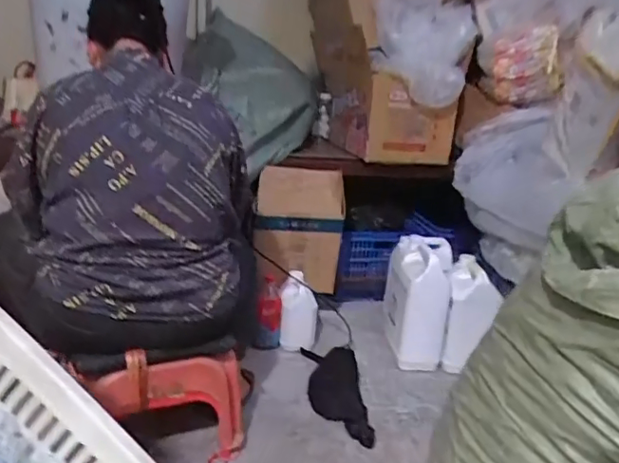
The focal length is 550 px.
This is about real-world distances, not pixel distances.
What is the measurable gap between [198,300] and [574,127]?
0.836m

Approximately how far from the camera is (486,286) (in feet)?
5.165

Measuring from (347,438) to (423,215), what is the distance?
0.929m

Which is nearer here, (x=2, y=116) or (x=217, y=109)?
(x=217, y=109)

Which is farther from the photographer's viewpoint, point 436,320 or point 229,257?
point 436,320

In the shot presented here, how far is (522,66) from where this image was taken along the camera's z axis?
1.447 metres

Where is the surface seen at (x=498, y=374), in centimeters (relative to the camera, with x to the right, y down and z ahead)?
(27.1, 20.4, 79.0)

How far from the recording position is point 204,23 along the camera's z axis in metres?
2.657

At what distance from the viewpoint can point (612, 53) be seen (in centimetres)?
101.6

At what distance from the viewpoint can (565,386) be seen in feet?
2.195

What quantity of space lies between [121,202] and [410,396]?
95.0cm

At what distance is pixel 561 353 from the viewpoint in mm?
675

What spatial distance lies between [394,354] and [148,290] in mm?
916

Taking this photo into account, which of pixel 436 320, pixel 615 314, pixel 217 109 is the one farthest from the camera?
pixel 436 320

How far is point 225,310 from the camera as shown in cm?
106.6

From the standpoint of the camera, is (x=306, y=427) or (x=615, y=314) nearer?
(x=615, y=314)

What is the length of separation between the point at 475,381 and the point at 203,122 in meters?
0.696

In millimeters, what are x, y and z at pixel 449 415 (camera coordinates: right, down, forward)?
(222, 292, 876)

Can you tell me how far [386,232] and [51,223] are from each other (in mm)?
1277

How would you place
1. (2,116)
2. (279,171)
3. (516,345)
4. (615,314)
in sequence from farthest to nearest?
(2,116)
(279,171)
(516,345)
(615,314)

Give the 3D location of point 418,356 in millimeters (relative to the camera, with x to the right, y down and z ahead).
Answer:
(323, 371, 1641)

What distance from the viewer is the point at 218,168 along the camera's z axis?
1.103 meters

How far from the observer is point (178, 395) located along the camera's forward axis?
1120mm
